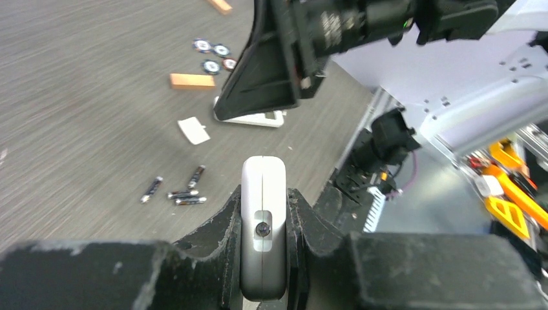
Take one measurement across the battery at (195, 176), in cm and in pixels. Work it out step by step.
Physical size ≈ 4.2 cm
Edge pixels: (189, 188), (202, 165)
Size in pixels = √((202 - 189)² + (188 - 165)²) = 26 px
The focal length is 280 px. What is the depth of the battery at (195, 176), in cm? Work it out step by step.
Distance = focal length · physical size / size in pixels = 280 · 4.2 / 26 = 45.2 cm
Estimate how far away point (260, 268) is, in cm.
9.9
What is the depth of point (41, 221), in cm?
32.7
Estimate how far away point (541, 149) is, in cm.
105.3
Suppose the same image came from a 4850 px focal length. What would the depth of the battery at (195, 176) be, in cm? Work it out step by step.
Distance = focal length · physical size / size in pixels = 4850 · 4.2 / 26 = 783.5 cm
